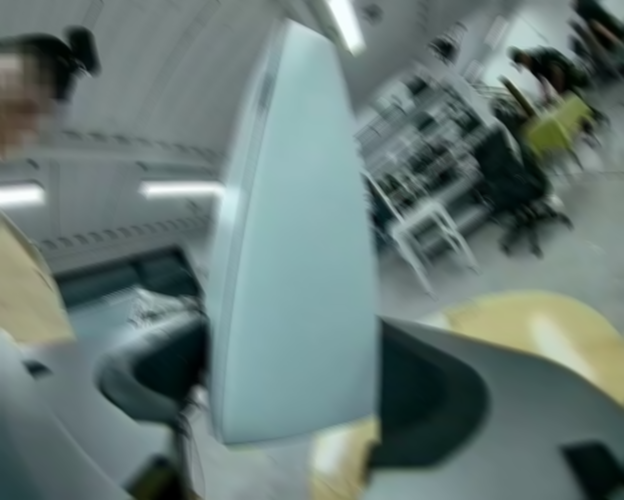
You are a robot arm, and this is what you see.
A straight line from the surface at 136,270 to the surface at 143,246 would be 0.55 m long.
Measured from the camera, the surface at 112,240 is 2.41 m away.
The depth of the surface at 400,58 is 2.44 m.
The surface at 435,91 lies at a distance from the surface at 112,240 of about 5.53 m.
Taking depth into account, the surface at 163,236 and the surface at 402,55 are 5.55 m apart.
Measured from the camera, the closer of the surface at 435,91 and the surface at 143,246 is the surface at 435,91.
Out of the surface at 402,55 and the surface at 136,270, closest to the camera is the surface at 402,55.
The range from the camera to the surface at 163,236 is 3.27 m.
